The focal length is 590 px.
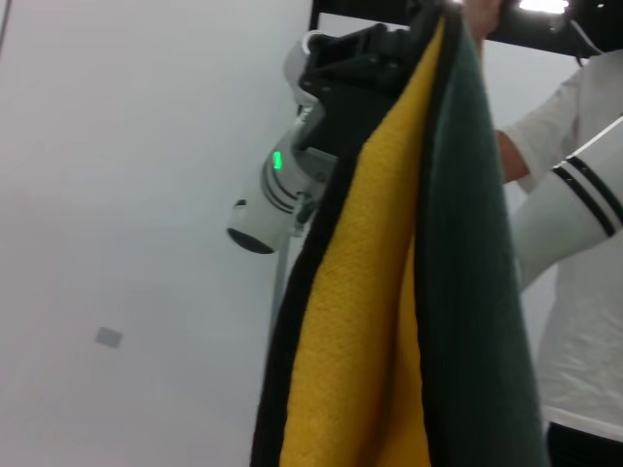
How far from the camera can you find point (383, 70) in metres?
0.261

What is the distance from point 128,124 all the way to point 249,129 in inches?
6.16

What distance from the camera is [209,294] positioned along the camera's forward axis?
777 mm

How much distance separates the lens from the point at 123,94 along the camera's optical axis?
0.773 meters

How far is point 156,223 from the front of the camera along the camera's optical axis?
0.768 m

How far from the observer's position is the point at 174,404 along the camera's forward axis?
0.754 m

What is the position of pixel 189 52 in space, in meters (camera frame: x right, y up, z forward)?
(-0.154, 0.246, 0.795)

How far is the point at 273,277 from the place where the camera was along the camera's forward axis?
31.61 inches

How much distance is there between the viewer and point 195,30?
79.8 cm

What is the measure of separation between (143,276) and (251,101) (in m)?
0.276

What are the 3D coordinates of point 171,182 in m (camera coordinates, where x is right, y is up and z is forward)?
(-0.174, 0.070, 0.777)

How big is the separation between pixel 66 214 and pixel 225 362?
274 millimetres

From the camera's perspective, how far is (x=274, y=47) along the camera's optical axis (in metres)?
0.822

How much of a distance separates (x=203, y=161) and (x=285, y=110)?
13.6 cm

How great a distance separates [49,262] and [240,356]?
0.266 meters

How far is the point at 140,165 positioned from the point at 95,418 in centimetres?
32.0

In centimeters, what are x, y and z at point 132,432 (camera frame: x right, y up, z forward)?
(-21.3, -24.4, 74.0)

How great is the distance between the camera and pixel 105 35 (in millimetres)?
773
